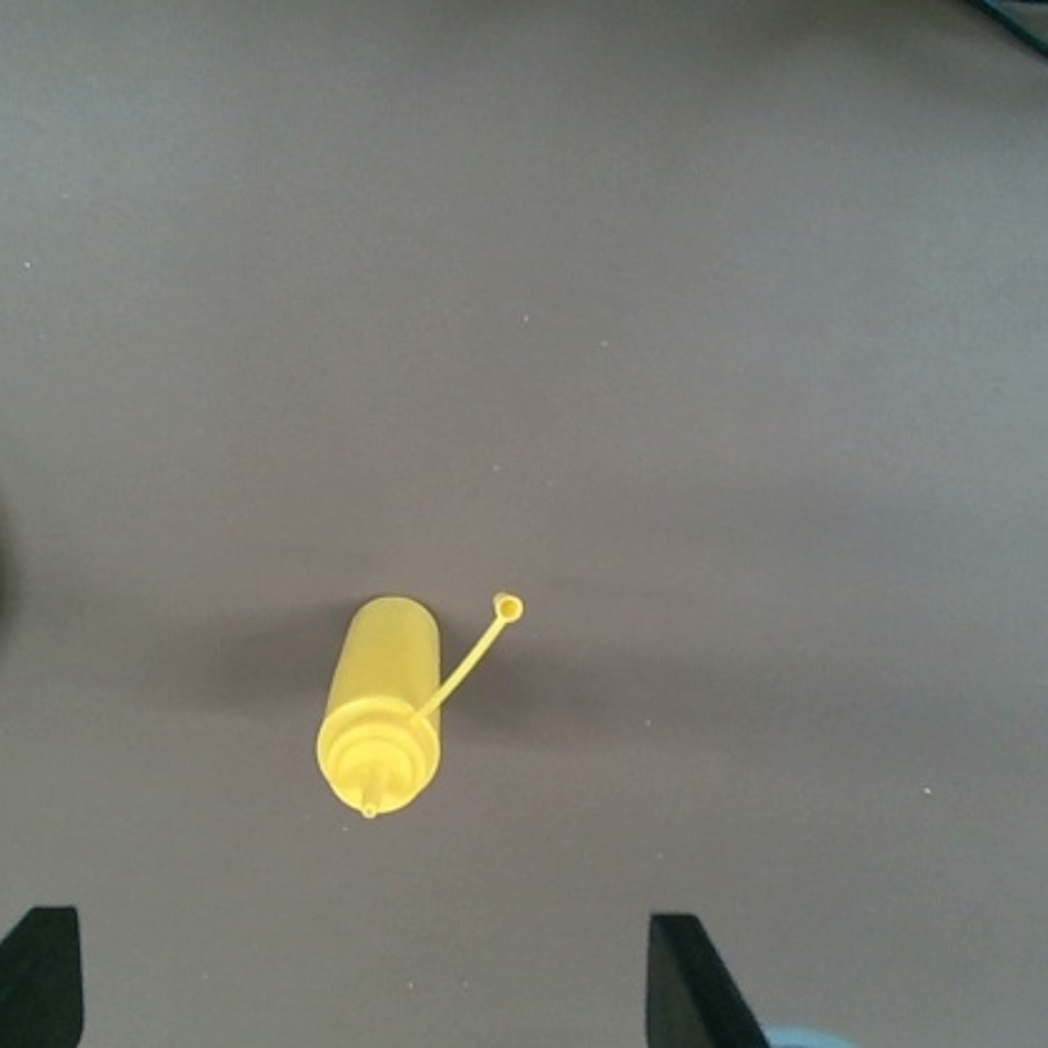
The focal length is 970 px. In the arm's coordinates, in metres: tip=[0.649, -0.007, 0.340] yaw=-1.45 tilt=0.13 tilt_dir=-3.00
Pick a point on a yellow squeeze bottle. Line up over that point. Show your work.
Yellow squeeze bottle: at (388, 691)
Going straight down, the gripper lands at: (406, 533)
Gap right in the image: about -0.004 m
Gap up in the image: about -0.036 m
Image right, in the arm's axes = (cos(yaw), sin(yaw)) = (cos(-1.45), sin(-1.45)) = (0.121, -0.993)
Image up, in the arm's axes = (-sin(yaw), cos(yaw)) = (0.993, 0.121)
Move = gap right * image right + gap up * image up = -0.004 * (0.121, -0.993) + (-0.036) * (0.993, 0.121) = (-0.036, 0.000) m
Goal = tip + move = (0.649, -0.007) + (-0.036, 0.000) = (0.613, -0.007) m
Length of the move = sqrt((-0.036)^2 + 0.000^2) = 0.036 m
Already lined up (within 0.02 m)? 0.036 >= 0.02, so no
